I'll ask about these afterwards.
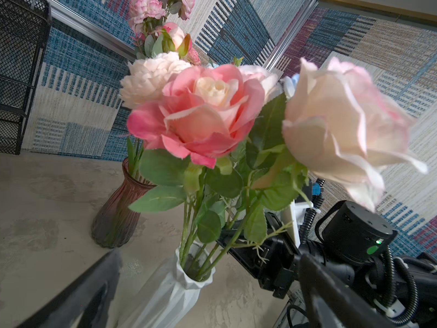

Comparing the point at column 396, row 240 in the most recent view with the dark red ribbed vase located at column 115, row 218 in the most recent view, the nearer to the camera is the dark red ribbed vase located at column 115, row 218 in the most recent view.
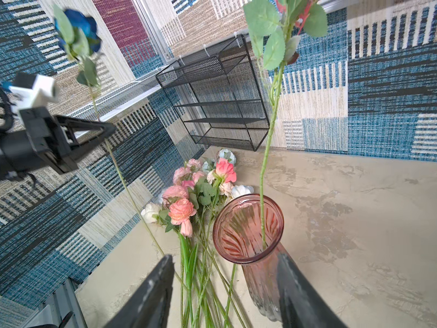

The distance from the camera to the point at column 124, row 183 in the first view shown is 40.3 centimetres.
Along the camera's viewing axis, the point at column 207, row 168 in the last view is 71.0 centimetres out.
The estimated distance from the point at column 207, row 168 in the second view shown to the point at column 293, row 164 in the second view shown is 31.0 centimetres.
